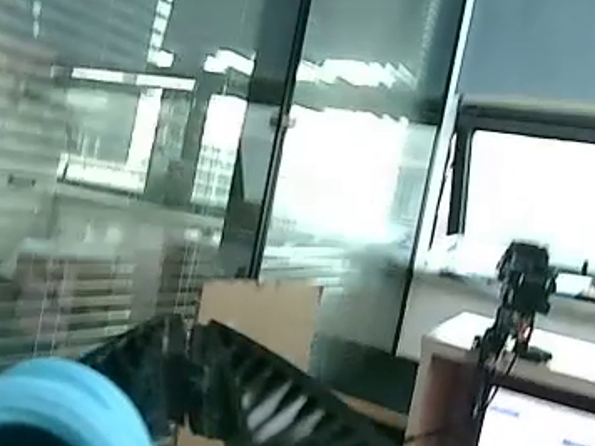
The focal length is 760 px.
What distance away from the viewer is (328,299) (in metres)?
1.501

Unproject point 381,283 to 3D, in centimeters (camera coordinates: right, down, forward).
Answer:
(18.9, 13.6, 175.1)

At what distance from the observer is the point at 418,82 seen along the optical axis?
66.27 inches

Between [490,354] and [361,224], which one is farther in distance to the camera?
[361,224]

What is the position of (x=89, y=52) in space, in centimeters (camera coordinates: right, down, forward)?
(-22.6, -18.6, 80.2)

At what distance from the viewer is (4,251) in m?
0.759

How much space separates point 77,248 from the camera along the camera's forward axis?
85.7 cm

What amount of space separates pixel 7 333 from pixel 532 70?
1474 millimetres

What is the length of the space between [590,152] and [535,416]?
3.126 feet

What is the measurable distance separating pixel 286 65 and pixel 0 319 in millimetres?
612

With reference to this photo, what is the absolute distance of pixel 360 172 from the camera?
4.933 ft

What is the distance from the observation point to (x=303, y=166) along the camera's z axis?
1289 mm

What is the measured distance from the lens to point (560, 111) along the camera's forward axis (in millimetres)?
1903

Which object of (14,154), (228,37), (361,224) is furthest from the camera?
(361,224)

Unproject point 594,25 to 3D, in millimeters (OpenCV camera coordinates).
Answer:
(673, -453, 1826)

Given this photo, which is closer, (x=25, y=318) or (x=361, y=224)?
(x=25, y=318)

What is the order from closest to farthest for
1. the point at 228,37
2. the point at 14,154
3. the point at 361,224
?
1. the point at 14,154
2. the point at 228,37
3. the point at 361,224

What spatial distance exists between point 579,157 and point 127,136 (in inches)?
54.11

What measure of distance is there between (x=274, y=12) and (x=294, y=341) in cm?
57.4

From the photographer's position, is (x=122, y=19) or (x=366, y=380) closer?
(x=122, y=19)

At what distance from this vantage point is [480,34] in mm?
1903

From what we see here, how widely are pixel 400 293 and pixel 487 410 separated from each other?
2.412 ft

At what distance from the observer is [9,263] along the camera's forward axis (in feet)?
2.526
